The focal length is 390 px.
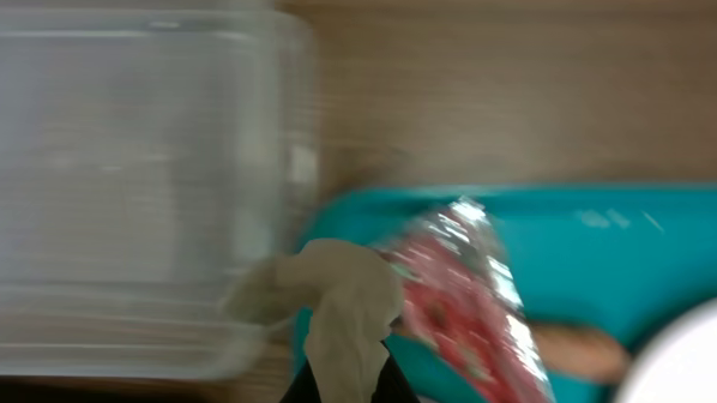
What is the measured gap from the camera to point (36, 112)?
250 millimetres

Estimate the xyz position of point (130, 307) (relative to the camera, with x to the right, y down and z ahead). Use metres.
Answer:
(-0.147, 0.069, 0.246)

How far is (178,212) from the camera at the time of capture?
0.245 meters

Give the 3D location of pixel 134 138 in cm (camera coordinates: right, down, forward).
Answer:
(-14.3, -4.0, 24.6)

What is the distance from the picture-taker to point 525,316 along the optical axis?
228 mm

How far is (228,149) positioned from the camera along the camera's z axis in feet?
0.793

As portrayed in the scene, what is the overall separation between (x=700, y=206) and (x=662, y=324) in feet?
0.229

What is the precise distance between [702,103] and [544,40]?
3.78 inches

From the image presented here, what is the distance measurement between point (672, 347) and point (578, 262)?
0.065 meters

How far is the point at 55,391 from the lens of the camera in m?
0.250

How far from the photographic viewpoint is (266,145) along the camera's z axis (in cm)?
23.9

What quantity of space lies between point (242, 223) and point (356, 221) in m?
0.071

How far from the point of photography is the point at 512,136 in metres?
0.233

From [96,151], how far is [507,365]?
274 millimetres

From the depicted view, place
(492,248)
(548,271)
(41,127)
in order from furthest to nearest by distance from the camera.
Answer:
(41,127) > (548,271) > (492,248)

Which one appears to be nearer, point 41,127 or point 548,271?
point 548,271

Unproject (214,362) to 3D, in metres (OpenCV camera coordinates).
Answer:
(-0.092, 0.103, 0.244)

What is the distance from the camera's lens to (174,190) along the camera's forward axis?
245 mm

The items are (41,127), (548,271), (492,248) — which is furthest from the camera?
(41,127)

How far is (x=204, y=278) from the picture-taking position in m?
0.242

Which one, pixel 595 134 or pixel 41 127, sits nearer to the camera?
pixel 595 134

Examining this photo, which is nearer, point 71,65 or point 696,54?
point 696,54

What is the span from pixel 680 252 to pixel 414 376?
169 millimetres
